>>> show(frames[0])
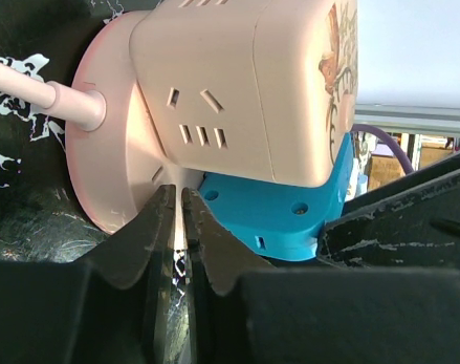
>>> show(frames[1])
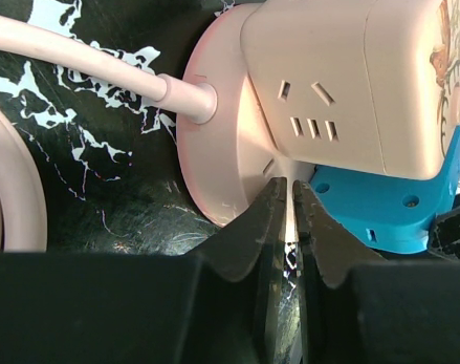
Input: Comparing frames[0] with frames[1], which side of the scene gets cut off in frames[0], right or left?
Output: Left.
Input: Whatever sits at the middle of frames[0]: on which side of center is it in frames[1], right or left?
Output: Right.
